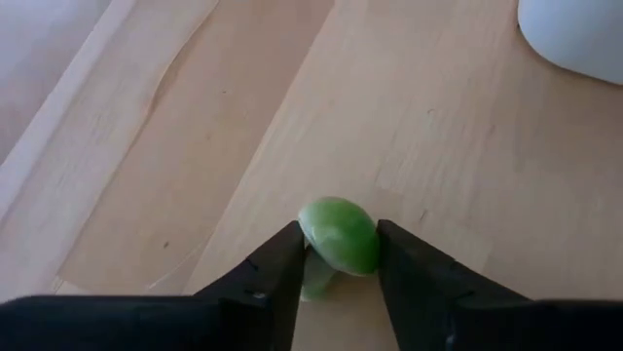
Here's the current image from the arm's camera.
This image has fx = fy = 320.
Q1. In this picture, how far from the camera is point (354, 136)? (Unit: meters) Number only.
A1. 0.125

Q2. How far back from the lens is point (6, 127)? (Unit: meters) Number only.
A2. 0.135

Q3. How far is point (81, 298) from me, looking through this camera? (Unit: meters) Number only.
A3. 0.035

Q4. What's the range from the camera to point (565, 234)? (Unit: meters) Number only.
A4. 0.113

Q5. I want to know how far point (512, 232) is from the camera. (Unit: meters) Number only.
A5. 0.114

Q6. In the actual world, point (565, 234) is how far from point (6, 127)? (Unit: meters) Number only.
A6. 0.228

